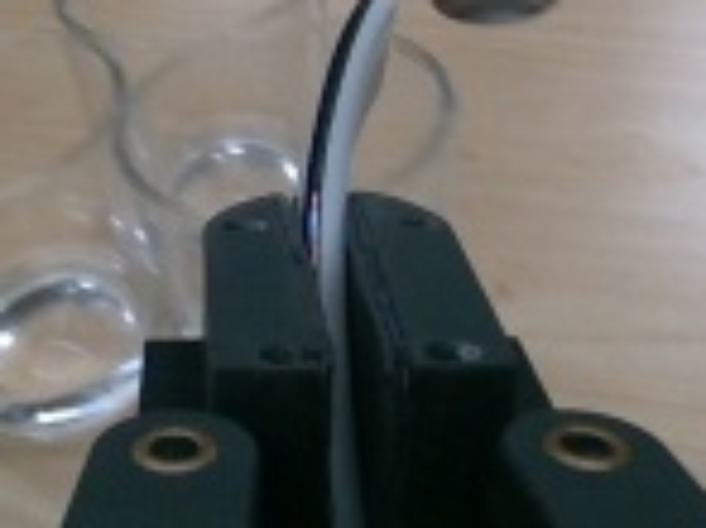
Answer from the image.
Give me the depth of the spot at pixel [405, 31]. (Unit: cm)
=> 40.2 centimetres
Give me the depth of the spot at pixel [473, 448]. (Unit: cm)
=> 7.6 centimetres
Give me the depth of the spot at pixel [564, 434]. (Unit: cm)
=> 7.3 centimetres
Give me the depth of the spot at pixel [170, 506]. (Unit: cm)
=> 6.3 centimetres
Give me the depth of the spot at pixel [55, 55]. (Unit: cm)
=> 29.0 centimetres
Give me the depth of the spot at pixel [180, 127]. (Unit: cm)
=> 24.5 centimetres
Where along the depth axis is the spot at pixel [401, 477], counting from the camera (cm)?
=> 7.7 centimetres
